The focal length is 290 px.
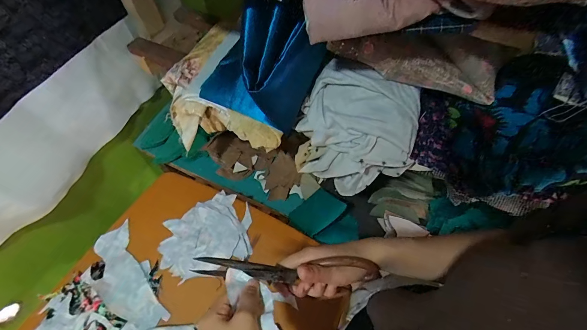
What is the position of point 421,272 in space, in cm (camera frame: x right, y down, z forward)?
(14.8, 12.5, 34.2)

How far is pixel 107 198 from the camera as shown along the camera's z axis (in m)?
0.892

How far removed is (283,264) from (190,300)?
0.899 feet

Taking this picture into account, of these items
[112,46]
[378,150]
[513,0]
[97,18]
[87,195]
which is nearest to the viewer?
[513,0]

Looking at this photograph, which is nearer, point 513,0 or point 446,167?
point 513,0

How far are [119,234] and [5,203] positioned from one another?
10.80 inches

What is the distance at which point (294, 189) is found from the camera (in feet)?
2.403

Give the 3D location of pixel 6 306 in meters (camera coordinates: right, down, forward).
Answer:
(-0.734, 0.363, 0.739)

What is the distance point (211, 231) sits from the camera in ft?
1.911

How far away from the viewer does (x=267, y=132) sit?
506 mm

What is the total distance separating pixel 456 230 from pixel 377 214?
17.4 centimetres

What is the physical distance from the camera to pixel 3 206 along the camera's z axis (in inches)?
24.36

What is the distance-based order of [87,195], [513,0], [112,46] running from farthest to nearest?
[87,195] > [112,46] > [513,0]

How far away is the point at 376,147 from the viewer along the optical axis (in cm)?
43.7

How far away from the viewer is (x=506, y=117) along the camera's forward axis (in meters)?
0.423

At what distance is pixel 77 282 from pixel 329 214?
49.4 cm

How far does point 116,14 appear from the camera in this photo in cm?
67.5

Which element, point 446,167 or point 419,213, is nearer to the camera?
point 446,167

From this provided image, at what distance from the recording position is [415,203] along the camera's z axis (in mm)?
678

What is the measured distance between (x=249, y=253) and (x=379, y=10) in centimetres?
45.8

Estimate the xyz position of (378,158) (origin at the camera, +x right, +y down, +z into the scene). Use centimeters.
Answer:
(12.8, -1.0, 44.2)

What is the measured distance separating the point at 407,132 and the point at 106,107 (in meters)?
0.729

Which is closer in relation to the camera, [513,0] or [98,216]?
[513,0]
